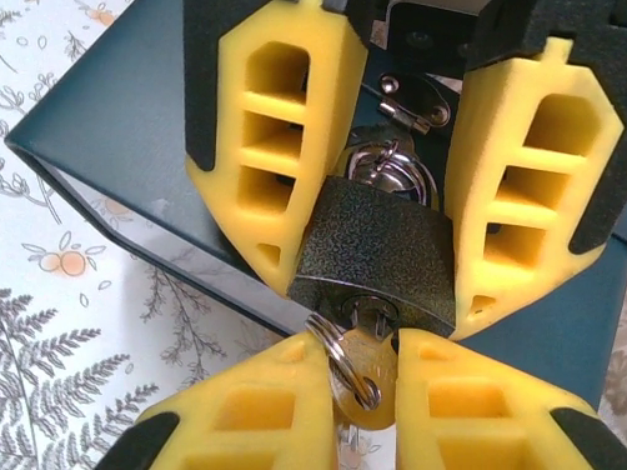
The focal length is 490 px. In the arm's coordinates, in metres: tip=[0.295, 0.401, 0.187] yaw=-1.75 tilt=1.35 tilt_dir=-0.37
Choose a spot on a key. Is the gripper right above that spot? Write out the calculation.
Key: at (366, 385)
Spot straight below the gripper: (363, 355)
Gap right in the picture ≈ 0.000 m
Gap up in the picture ≈ -0.006 m
Picture right, in the arm's axes = (cos(yaw), sin(yaw)) = (cos(-1.75), sin(-1.75)) = (-0.178, -0.984)
Picture up, in the arm's axes = (-sin(yaw), cos(yaw)) = (0.984, -0.178)
Move = gap right × picture right + gap up × picture up = 0.000 × (-0.178, -0.984) + (-0.006) × (0.984, -0.178) = (-0.006, 0.001) m
Target = tip + move = (0.295, 0.401) + (-0.006, 0.001) = (0.289, 0.402) m
Distance to move = √((-0.006)² + 0.001²) = 0.006 m
Lined up (within 0.02 m)? 0.006 < 0.02, so yes
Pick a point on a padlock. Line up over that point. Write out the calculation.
Padlock: at (372, 251)
Spot straight below the gripper: (363, 355)
Gap right in the picture ≈ -0.008 m
Gap up in the picture ≈ 0.013 m
Picture right, in the arm's axes = (cos(yaw), sin(yaw)) = (cos(-1.75), sin(-1.75)) = (-0.178, -0.984)
Picture up, in the arm's axes = (-sin(yaw), cos(yaw)) = (0.984, -0.178)
Move = gap right × picture right + gap up × picture up = -0.008 × (-0.178, -0.984) + 0.013 × (0.984, -0.178) = (0.014, 0.006) m
Target = tip + move = (0.295, 0.401) + (0.014, 0.006) = (0.309, 0.407) m
Distance to move = √(0.014² + 0.006²) = 0.015 m
Lined up before the move (within 0.02 m)? 0.015 < 0.02, so yes
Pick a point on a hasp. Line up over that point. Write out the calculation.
Hasp: at (410, 109)
Spot straight below the gripper: (363, 355)
Gap right in the picture ≈ 0.003 m
Gap up in the picture ≈ 0.066 m
Picture right, in the arm's axes = (cos(yaw), sin(yaw)) = (cos(-1.75), sin(-1.75)) = (-0.178, -0.984)
Picture up, in the arm's axes = (-sin(yaw), cos(yaw)) = (0.984, -0.178)
Move = gap right × picture right + gap up × picture up = 0.003 × (-0.178, -0.984) + 0.066 × (0.984, -0.178) = (0.064, -0.015) m
Target = tip + move = (0.295, 0.401) + (0.064, -0.015) = (0.359, 0.386) m
Distance to move = √(0.064² + (-0.015)²) = 0.066 m
Lined up before the move (within 0.02 m)? 0.066 ≥ 0.02, so no
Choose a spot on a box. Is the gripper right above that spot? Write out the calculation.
Box: at (105, 158)
Spot straight below the gripper: (363, 355)
Gap right in the picture ≈ -0.055 m
Gap up in the picture ≈ 0.041 m
Picture right, in the arm's axes = (cos(yaw), sin(yaw)) = (cos(-1.75), sin(-1.75)) = (-0.178, -0.984)
Picture up, in the arm's axes = (-sin(yaw), cos(yaw)) = (0.984, -0.178)
Move = gap right × picture right + gap up × picture up = -0.055 × (-0.178, -0.984) + 0.041 × (0.984, -0.178) = (0.050, 0.047) m
Target = tip + move = (0.295, 0.401) + (0.050, 0.047) = (0.345, 0.448) m
Distance to move = √(0.050² + 0.047²) = 0.069 m
Lined up (within 0.02 m)? 0.069 ≥ 0.02, so no
